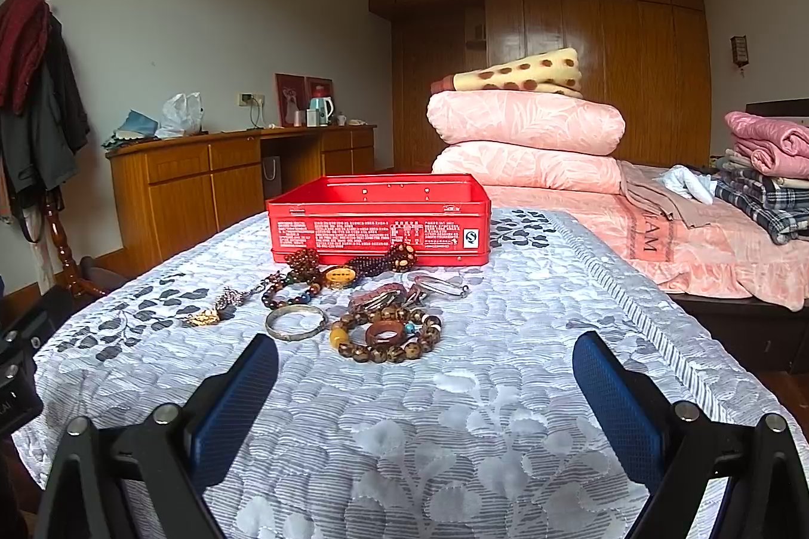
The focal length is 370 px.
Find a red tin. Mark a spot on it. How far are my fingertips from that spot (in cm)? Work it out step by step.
Where the fingertips would meet: at (428, 332), depth ≈ 12.9 cm
Red tin: at (379, 212), depth ≈ 37.4 cm
Ahead = object depth − fingertip depth = 37.4 − 12.9 = 24.5 cm
Right of the fingertips ≈ -4.8 cm
Down from the fingertips ≈ -5.5 cm
Distance = √(ahead² + right² + down²) = √(24.5² + (-4.8)² + (-5.5)²) = 25.6 cm
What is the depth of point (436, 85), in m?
1.25
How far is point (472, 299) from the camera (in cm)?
31.0
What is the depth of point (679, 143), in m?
2.91
